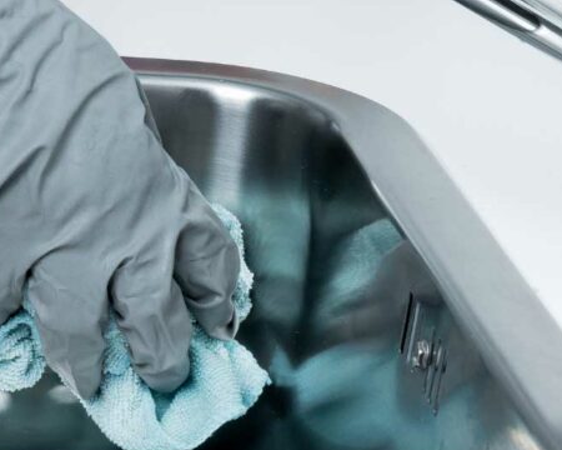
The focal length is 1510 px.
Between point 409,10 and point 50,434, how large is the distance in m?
0.43

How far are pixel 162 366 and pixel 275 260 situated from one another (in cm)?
18

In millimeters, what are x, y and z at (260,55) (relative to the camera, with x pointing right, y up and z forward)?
(-14, 111, 986)

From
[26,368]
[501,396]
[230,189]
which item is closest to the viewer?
[501,396]

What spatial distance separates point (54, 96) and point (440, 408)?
9.5 inches

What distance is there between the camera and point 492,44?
107 cm

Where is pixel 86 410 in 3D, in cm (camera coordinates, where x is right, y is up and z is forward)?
(-11, -10, 83)

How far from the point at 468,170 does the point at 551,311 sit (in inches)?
6.2

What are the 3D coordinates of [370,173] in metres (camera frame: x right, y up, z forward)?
(0.05, 0.03, 0.83)

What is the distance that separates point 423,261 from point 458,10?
44 centimetres

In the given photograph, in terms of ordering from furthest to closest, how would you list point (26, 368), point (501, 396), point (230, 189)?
point (230, 189) → point (26, 368) → point (501, 396)

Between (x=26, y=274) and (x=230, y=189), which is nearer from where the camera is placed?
(x=26, y=274)

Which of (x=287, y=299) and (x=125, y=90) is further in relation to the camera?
(x=287, y=299)

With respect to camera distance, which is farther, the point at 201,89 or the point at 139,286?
the point at 201,89

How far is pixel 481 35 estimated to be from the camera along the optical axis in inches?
42.8

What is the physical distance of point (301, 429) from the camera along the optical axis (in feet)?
2.88

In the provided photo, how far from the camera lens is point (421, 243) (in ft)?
2.49

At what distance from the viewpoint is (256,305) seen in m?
0.93

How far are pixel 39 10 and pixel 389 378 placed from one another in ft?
0.86

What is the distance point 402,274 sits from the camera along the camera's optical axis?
0.78 m

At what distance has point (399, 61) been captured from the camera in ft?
3.32

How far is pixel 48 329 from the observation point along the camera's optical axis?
737 millimetres

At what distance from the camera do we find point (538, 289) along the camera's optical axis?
0.74 meters
